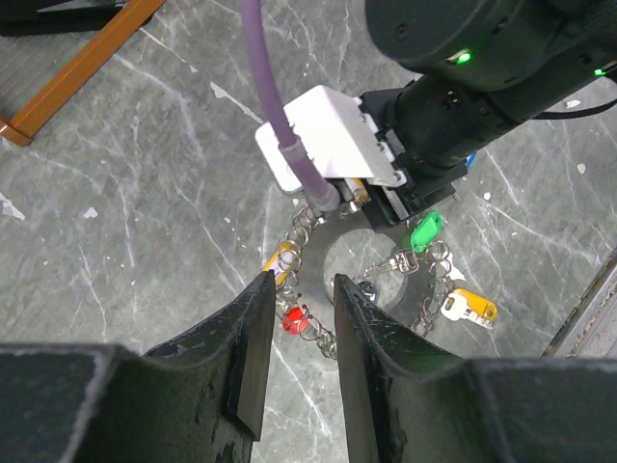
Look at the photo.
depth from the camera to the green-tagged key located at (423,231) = 36.3 cm.
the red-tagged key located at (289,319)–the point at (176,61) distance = 29.3 cm.
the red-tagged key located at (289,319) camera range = 36.2 cm.
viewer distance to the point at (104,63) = 39.2 cm.
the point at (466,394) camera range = 3.4 cm.
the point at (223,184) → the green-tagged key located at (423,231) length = 20.3 cm.
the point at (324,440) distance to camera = 35.0 cm.
